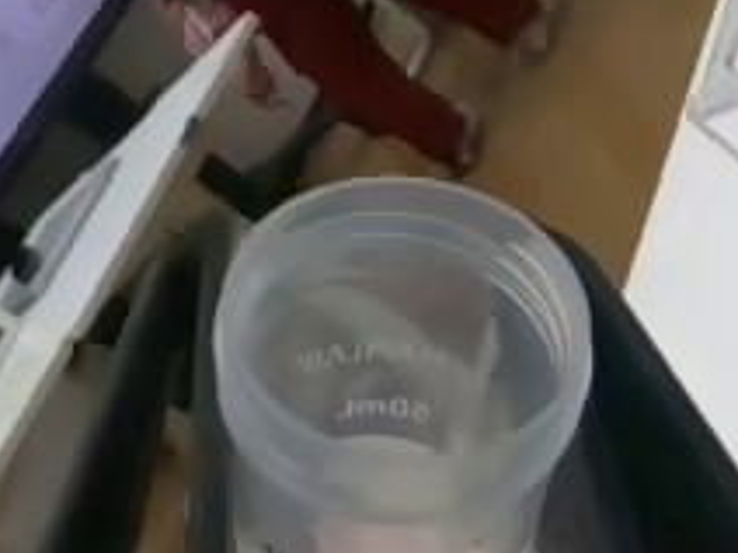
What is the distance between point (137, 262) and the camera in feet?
5.075

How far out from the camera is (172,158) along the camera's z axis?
1581 mm

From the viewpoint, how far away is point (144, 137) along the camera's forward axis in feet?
6.274

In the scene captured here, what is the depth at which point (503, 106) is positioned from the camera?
2651 millimetres

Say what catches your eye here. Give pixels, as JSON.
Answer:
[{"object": "tube", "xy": [377, 544]}]

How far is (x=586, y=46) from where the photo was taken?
246.9cm

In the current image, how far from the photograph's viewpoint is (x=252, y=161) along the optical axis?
3713mm

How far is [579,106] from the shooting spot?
7.622ft
